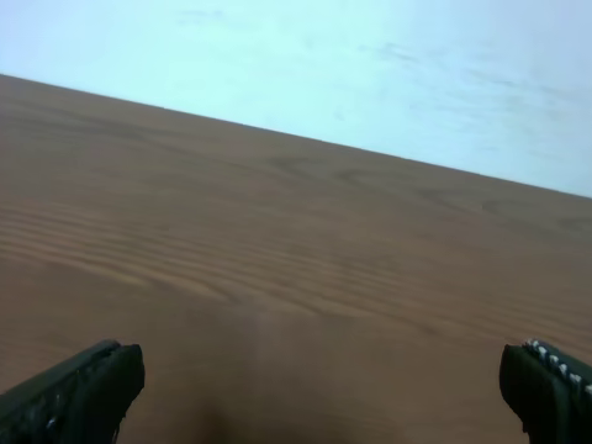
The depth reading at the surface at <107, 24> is 56 centimetres.
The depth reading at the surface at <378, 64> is 54 centimetres.
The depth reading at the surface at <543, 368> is 8 centimetres.
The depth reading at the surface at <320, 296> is 34 centimetres.
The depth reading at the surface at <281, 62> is 56 centimetres.
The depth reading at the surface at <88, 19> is 56 centimetres.
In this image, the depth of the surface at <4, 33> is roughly 58 centimetres.
